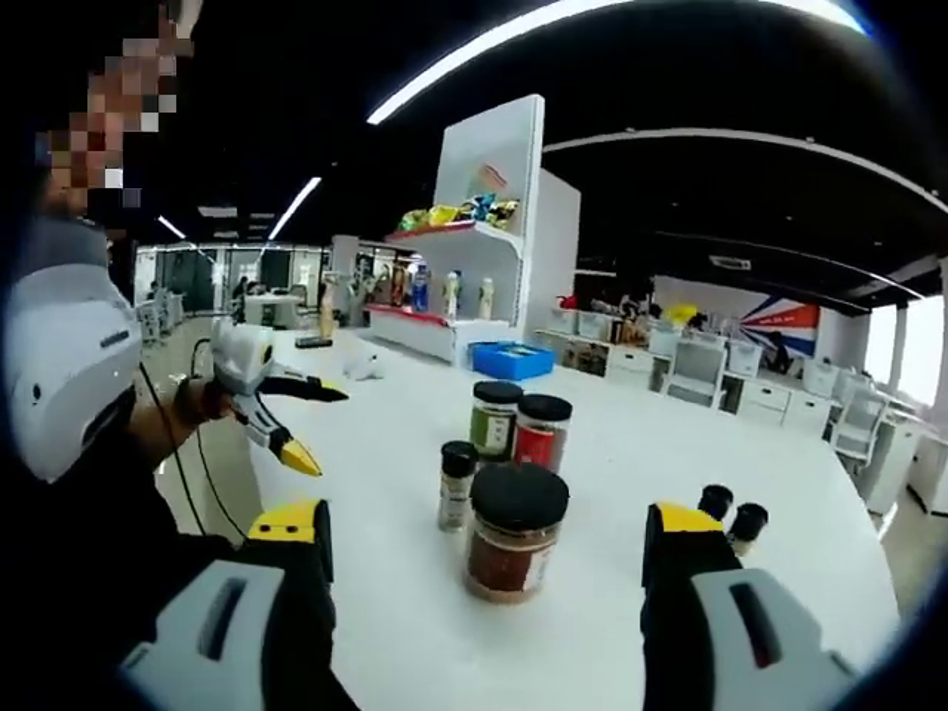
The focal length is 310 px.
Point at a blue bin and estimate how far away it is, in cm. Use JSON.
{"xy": [516, 360], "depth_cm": 101.7}
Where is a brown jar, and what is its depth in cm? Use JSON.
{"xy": [514, 531], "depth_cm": 21.0}
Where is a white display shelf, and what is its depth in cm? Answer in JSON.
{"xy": [474, 231], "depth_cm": 112.0}
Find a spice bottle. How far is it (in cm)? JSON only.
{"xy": [458, 485], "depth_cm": 31.7}
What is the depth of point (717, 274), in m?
5.180
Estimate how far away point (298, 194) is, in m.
4.059
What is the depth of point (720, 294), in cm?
521.3
